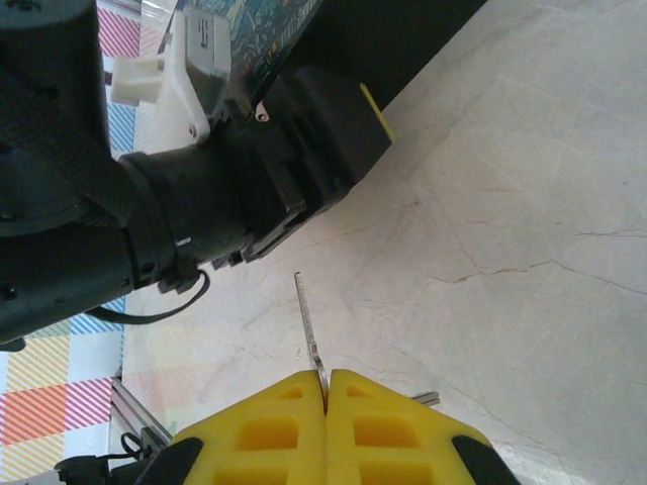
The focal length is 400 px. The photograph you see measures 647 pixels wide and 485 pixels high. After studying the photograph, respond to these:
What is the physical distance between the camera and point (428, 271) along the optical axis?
233 millimetres

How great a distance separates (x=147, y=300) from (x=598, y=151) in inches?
24.05

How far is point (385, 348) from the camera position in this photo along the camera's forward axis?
0.254 meters

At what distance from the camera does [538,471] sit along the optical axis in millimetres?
182

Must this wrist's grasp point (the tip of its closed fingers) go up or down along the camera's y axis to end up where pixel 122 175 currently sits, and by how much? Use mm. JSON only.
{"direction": "up", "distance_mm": 58}

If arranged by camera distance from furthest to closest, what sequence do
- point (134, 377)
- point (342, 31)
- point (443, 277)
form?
point (134, 377)
point (443, 277)
point (342, 31)

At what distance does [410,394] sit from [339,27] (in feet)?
0.672

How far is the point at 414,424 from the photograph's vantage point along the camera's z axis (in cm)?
6.7

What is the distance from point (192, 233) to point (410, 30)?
15.7 cm

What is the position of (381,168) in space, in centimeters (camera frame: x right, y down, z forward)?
(4.2, -5.0, 26.3)

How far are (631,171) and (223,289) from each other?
35.9cm

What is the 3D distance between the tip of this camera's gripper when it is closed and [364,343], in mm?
181

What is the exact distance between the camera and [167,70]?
0.651ft

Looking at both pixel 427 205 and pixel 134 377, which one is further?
pixel 134 377

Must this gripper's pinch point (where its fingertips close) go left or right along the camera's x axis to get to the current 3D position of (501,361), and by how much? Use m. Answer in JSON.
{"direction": "right", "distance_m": 0.090}

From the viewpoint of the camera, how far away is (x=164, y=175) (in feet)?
0.536

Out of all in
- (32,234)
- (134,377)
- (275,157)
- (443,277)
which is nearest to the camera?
(32,234)

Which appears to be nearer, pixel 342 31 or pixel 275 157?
pixel 275 157

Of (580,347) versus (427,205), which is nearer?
(580,347)

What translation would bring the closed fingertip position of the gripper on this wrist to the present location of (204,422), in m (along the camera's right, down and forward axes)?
(-0.021, -0.004, -0.024)

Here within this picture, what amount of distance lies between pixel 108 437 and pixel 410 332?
76.4 cm

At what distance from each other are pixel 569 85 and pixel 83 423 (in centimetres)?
88.0

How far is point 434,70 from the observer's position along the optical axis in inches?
9.25

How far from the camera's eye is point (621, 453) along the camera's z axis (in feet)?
0.523

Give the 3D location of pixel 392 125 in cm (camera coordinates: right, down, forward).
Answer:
(4.8, -7.7, 25.8)

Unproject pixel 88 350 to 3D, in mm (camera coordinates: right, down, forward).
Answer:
(-429, 198, 734)

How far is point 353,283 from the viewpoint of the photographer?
0.913 feet
